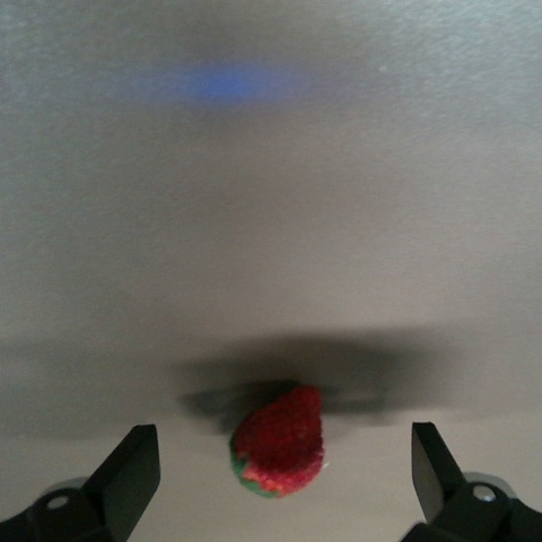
Would a ruler show the strawberry as wider than 2.2 in? Yes or no?

no

From the camera, how far is the strawberry? I need it in inches. Roughly is fine.

6

